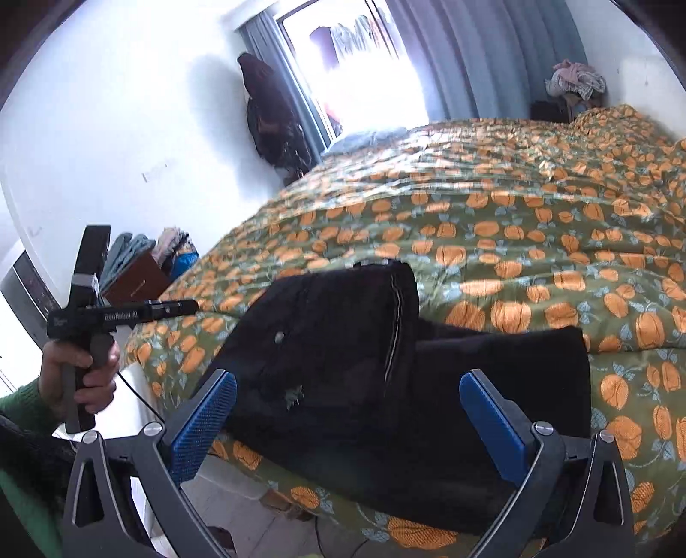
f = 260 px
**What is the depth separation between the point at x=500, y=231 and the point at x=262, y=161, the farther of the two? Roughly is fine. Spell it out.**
two thousand ninety-two millimetres

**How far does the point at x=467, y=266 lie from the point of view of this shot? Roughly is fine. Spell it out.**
three hundred thirty-five millimetres

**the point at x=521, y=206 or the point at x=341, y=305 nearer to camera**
the point at x=341, y=305

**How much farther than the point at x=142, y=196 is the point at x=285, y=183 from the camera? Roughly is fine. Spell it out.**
one thousand two hundred eighty-six millimetres

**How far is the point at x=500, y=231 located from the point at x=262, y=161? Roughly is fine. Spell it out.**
two thousand seven hundred twenty-nine millimetres

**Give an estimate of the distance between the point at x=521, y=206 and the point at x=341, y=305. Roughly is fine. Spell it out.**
three hundred seventy-nine millimetres

